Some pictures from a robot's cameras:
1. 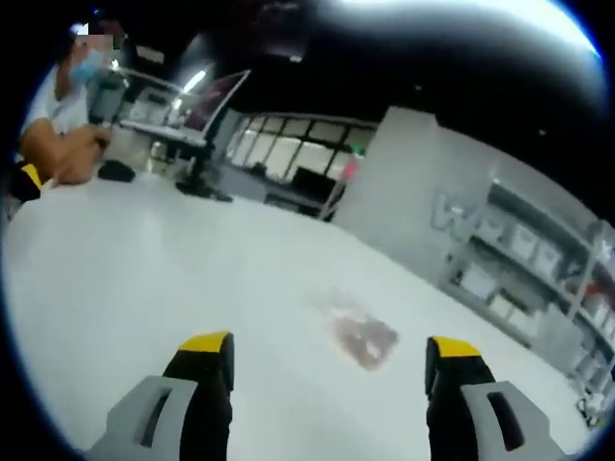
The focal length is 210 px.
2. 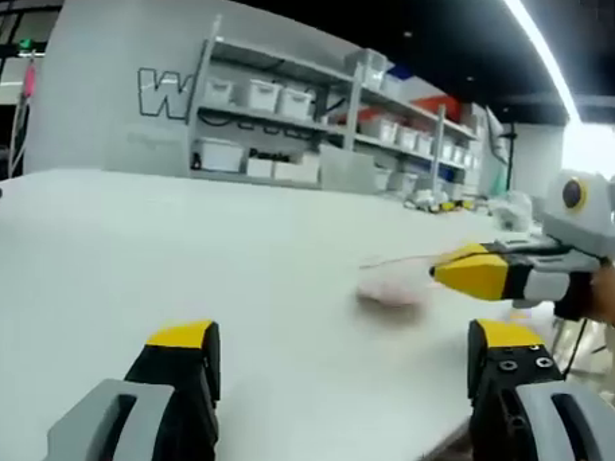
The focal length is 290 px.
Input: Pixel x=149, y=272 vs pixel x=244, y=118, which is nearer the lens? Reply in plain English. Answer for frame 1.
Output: Comparing pixel x=149, y=272 and pixel x=244, y=118, the smaller distance from the camera belongs to pixel x=149, y=272.
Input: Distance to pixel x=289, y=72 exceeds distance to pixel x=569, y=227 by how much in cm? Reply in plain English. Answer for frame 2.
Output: The front-to-back separation from pixel x=569, y=227 back to pixel x=289, y=72 is 236.2 centimeters.
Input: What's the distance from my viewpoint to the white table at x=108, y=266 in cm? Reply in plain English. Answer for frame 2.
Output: The camera's distance to the white table at x=108, y=266 comes out to 22.3 centimeters.
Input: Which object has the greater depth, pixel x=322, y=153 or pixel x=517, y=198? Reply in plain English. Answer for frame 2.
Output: Between pixel x=322, y=153 and pixel x=517, y=198, the greater distance from the camera belongs to pixel x=322, y=153.
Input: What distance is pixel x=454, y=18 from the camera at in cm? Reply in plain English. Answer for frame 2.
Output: From the look of it, pixel x=454, y=18 is 206.8 centimeters from the camera.
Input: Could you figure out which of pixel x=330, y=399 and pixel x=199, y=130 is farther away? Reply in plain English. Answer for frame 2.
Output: Of pixel x=330, y=399 and pixel x=199, y=130, the one with the larger depth is pixel x=199, y=130.
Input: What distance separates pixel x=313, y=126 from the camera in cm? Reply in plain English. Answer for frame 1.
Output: The z-distance from the camera to pixel x=313, y=126 is 438.0 centimeters.
